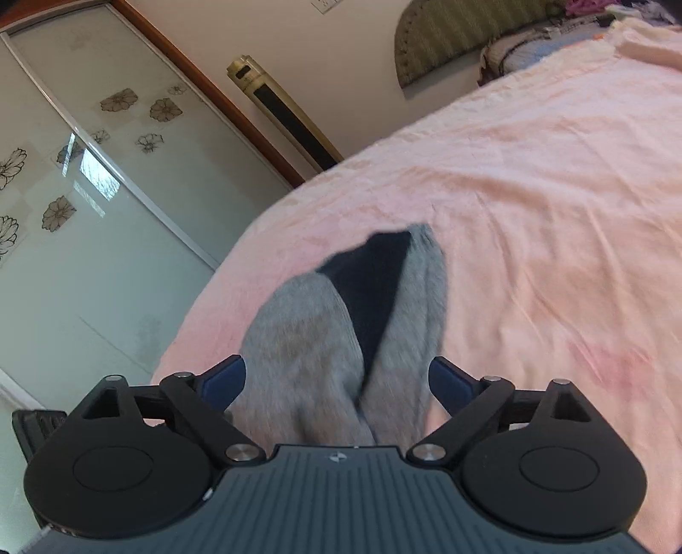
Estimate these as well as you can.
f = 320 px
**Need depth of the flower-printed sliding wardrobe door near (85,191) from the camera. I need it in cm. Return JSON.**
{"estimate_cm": 75.2}

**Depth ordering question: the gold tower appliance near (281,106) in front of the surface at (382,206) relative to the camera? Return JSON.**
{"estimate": false}

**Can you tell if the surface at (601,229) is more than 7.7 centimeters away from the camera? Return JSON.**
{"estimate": true}

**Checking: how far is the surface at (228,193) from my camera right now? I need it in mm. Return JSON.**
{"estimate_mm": 1286}

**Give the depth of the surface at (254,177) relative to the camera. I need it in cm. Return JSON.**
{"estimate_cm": 145.0}

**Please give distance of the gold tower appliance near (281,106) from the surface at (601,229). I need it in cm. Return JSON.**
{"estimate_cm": 128.4}

